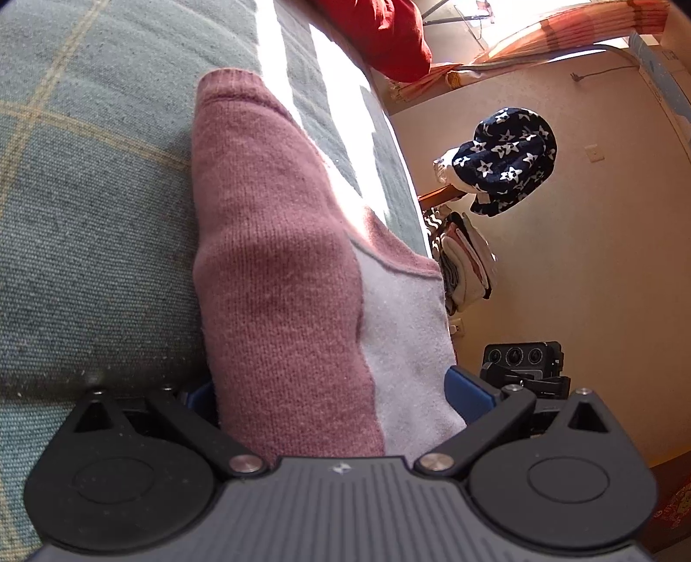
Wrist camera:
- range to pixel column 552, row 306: 1.253 m
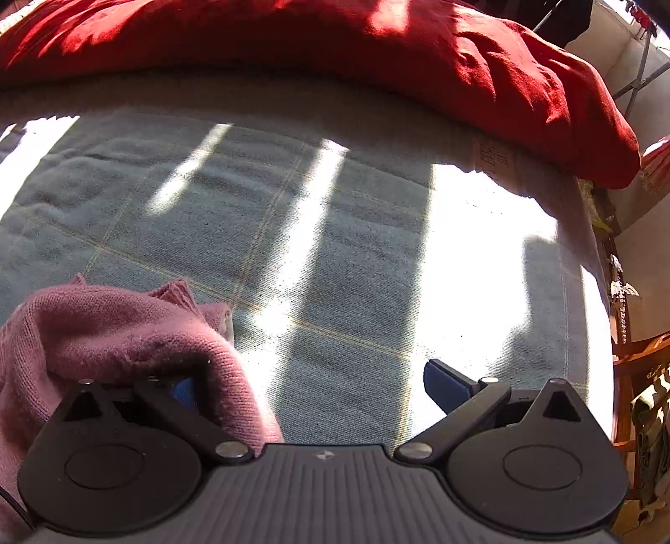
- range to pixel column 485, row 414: 0.069 m
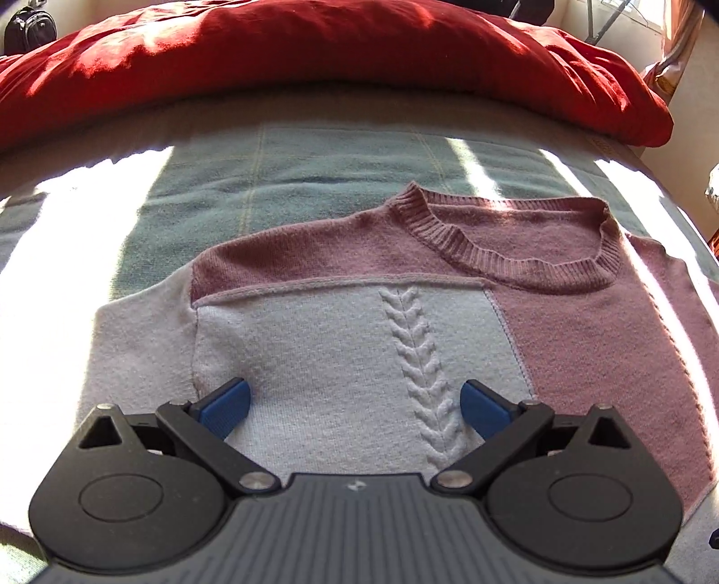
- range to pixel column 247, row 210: 0.222 m
